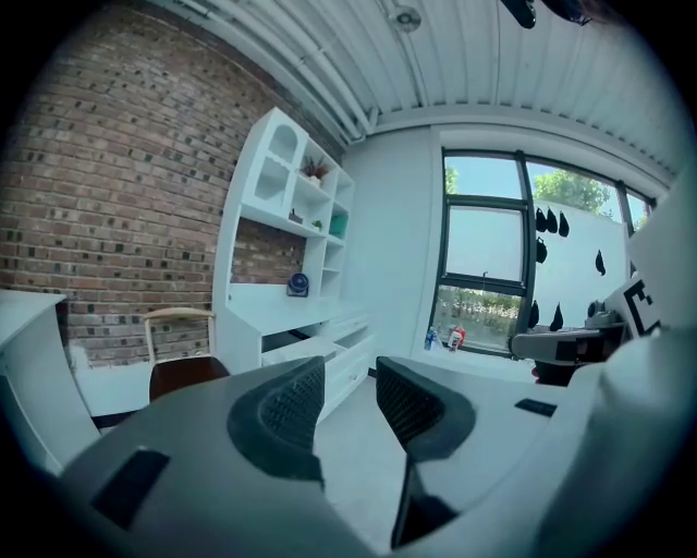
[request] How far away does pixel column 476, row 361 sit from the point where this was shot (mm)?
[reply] 1161
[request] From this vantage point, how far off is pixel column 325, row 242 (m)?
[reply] 1.284
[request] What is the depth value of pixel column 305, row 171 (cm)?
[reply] 110.3
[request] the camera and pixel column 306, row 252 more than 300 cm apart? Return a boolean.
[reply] false
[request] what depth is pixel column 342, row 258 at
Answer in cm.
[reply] 152.2
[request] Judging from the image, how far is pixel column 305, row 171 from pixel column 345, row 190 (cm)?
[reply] 54.1
